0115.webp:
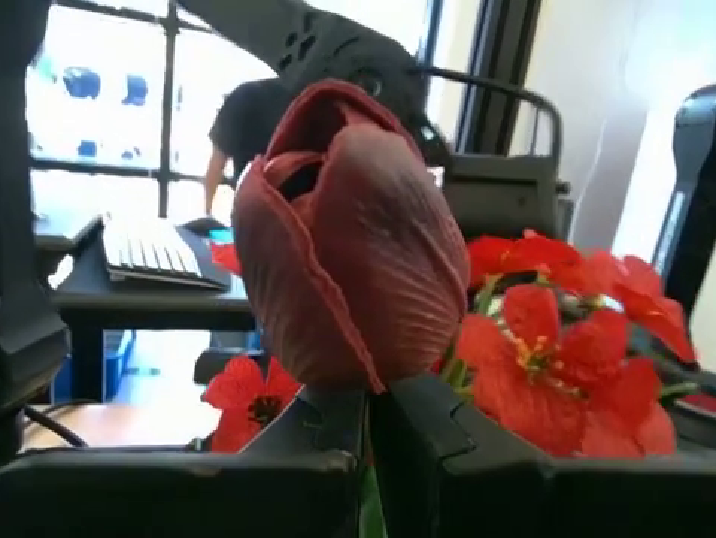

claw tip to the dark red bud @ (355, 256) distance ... 38 mm
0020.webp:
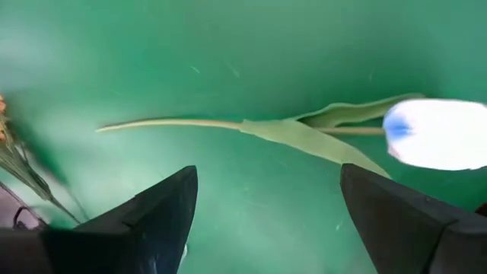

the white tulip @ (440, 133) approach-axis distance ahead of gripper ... 13 mm
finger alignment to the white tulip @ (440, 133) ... 84 mm to the right and 16 mm up
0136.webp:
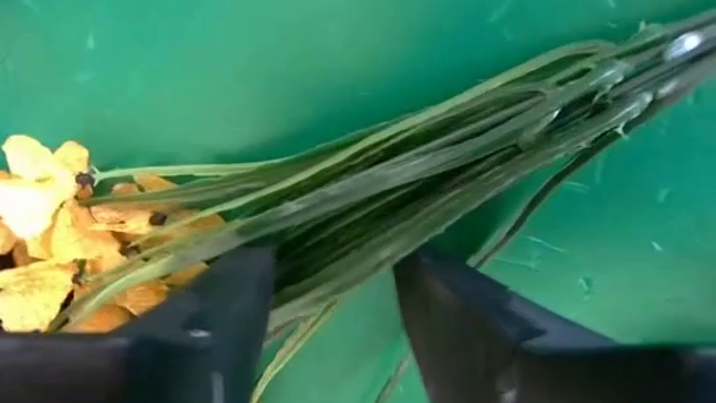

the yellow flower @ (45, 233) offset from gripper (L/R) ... 72 mm to the left
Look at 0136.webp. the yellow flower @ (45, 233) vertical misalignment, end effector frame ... 7 mm up
